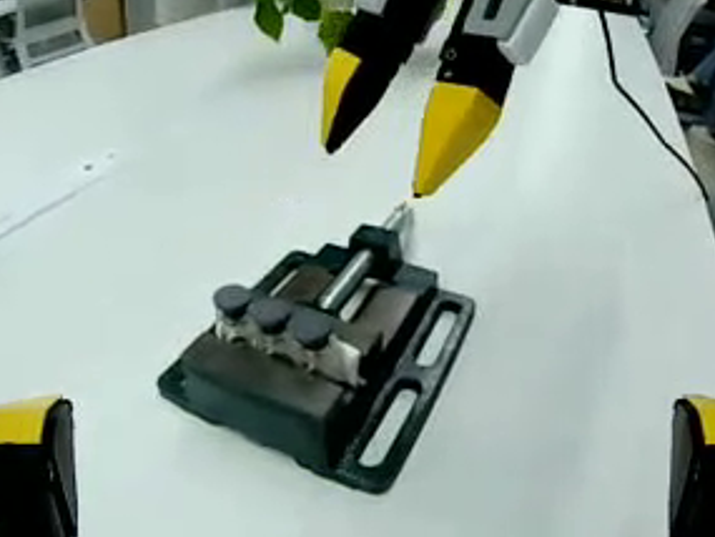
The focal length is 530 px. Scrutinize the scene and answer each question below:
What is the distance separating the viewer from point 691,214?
0.45m

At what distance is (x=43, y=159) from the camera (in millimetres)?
547

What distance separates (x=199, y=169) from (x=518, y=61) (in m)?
0.40

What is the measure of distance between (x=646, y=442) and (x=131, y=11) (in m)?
5.21

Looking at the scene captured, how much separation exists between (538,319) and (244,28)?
1150 mm

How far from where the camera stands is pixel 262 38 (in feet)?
3.59

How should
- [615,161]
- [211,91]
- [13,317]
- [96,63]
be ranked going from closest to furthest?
[13,317]
[615,161]
[211,91]
[96,63]

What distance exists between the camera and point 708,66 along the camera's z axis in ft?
6.86

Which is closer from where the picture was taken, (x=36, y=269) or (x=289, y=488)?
(x=289, y=488)

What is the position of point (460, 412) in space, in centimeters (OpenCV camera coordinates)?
(5.5, 7.9, 27.6)

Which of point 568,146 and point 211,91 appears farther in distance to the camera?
point 211,91

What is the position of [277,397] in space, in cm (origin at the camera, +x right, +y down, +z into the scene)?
(-3.5, 5.8, 22.9)

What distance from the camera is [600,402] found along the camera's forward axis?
275 mm

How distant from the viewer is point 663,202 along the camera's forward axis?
468 millimetres

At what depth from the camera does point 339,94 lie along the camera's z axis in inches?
9.22

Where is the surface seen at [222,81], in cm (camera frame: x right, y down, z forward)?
(-22.5, -30.2, 81.2)

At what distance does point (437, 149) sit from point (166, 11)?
170.3 centimetres

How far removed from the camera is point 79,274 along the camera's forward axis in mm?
368

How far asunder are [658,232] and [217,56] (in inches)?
34.29

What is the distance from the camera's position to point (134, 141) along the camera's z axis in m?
0.59

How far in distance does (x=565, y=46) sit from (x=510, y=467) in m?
1.14

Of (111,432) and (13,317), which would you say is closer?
(111,432)

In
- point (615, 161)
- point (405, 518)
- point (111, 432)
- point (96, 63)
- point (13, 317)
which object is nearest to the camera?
point (405, 518)
